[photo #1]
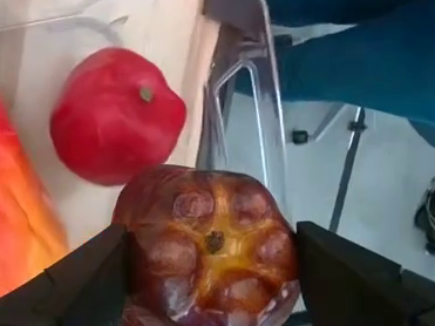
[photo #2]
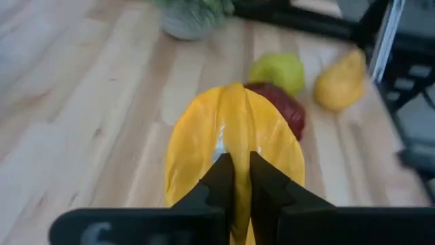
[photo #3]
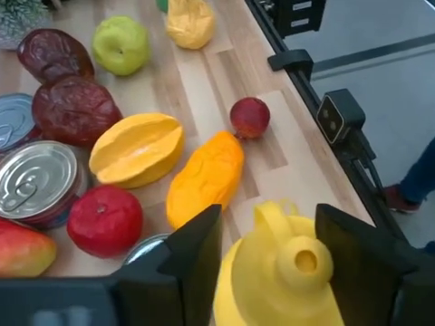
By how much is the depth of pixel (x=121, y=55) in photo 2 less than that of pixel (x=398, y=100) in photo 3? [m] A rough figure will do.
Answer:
1.03 meters
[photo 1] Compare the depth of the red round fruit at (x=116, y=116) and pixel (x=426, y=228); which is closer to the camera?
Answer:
the red round fruit at (x=116, y=116)
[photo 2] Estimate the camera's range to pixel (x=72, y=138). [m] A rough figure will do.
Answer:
0.25 meters
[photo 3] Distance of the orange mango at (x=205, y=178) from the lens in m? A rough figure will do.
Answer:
0.28 meters
